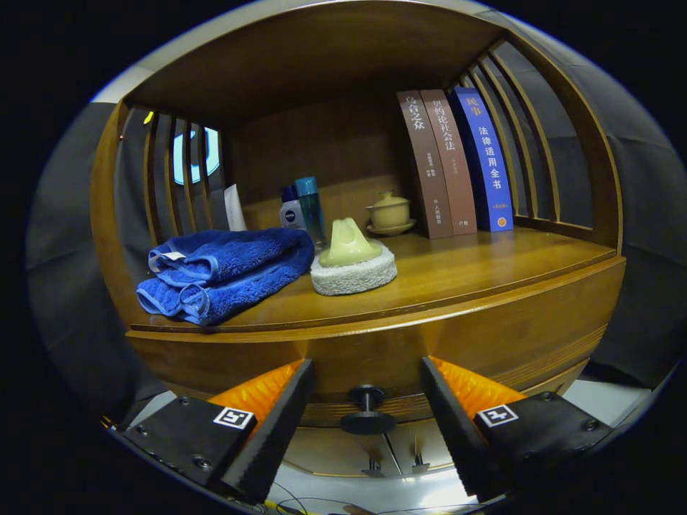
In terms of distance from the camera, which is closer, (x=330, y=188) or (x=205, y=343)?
(x=205, y=343)

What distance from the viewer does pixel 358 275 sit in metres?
0.175

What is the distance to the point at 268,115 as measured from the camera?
427 mm

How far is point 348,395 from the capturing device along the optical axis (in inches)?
5.21

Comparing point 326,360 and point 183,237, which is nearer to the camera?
point 326,360

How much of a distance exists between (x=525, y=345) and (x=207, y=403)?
0.193 metres

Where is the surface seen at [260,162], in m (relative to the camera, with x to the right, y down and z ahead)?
(-0.189, -0.244, 0.461)

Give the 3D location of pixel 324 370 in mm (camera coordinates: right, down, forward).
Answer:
(-14, 83, 134)

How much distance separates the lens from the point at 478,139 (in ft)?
0.795

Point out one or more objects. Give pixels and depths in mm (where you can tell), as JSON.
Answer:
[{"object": "small lidded cup", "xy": [391, 213], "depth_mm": 365}, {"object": "small dark round knob", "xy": [368, 409]}, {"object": "wooden countertop", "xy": [477, 268], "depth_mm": 169}, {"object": "folded blue towel", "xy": [223, 272], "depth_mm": 185}]

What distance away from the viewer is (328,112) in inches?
16.31

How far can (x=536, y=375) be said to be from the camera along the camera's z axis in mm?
119

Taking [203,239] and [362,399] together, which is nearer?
[362,399]

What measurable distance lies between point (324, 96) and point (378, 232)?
0.373 metres

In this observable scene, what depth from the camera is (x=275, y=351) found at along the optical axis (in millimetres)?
135

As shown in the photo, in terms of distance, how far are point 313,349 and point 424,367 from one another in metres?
0.068

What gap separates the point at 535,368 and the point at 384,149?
1.561 feet

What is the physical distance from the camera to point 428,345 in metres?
0.124
